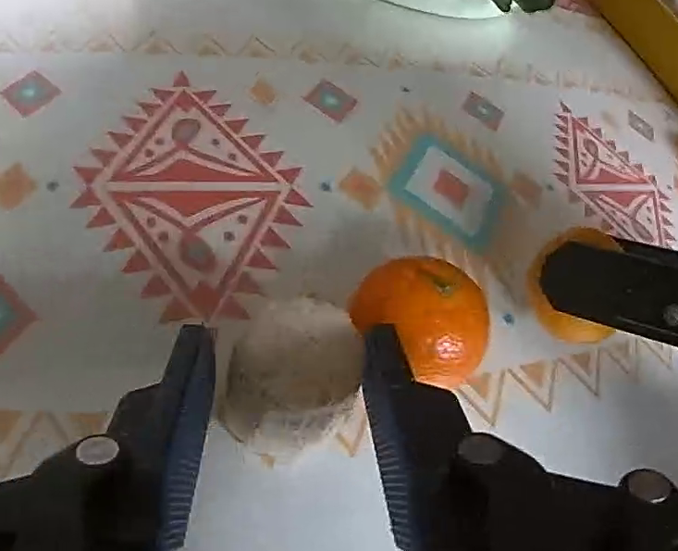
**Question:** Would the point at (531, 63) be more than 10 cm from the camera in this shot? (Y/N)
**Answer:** Y

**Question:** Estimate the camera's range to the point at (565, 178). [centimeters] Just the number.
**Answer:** 22.6

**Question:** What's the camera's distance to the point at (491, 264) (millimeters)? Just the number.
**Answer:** 185

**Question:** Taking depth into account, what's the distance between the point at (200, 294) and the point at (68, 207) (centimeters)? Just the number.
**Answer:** 4.7

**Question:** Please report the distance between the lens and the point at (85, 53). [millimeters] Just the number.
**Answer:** 188

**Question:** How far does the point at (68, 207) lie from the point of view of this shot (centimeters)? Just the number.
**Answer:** 15.1

